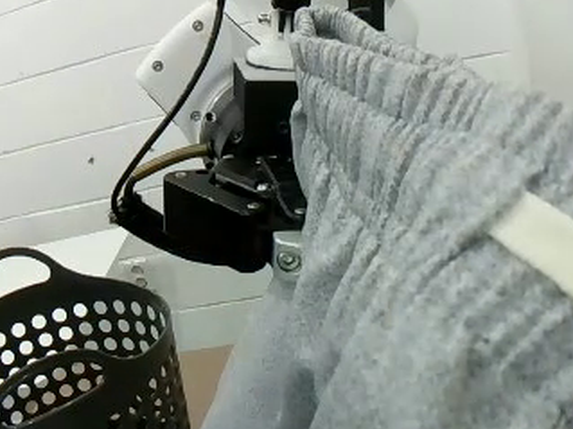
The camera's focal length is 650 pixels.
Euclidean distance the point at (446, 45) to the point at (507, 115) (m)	1.626
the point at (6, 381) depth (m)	0.565
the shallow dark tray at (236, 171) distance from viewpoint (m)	Not in this picture
